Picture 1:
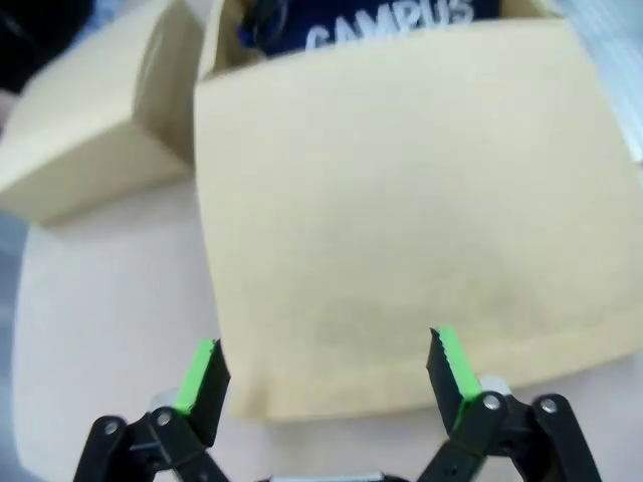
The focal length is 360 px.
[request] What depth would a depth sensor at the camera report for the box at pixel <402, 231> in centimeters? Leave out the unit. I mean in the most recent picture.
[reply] 16.4
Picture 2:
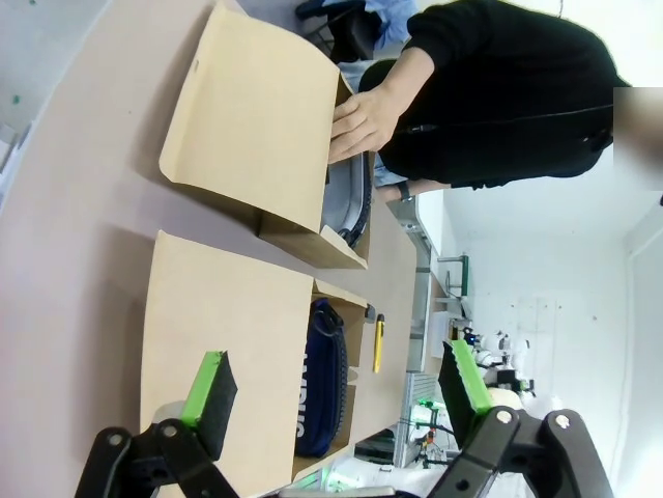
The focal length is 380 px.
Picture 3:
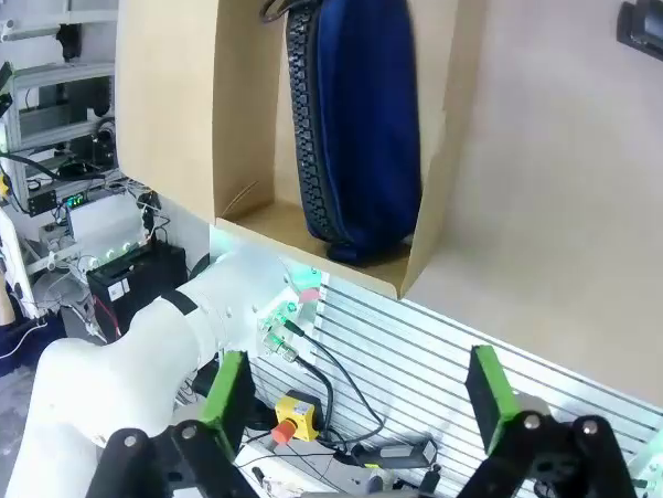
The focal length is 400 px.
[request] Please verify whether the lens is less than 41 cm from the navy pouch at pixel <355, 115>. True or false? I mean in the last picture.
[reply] true
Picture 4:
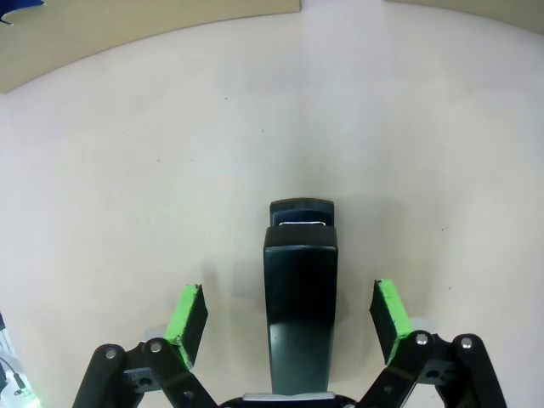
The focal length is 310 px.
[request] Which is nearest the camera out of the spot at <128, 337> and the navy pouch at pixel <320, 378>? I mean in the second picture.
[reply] spot at <128, 337>
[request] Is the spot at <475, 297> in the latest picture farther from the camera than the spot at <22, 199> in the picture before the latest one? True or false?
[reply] false
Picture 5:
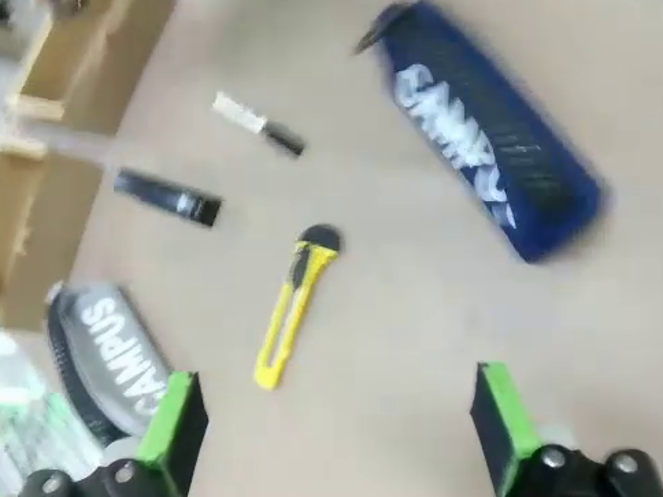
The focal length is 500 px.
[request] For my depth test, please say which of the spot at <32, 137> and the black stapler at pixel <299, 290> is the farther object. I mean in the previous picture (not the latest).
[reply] spot at <32, 137>
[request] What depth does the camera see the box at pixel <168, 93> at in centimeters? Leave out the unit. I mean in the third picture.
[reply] 34.0
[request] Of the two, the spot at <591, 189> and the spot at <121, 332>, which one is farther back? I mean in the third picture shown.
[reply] spot at <121, 332>
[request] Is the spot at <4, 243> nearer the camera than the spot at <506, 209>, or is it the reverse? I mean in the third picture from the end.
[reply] spot at <506, 209>
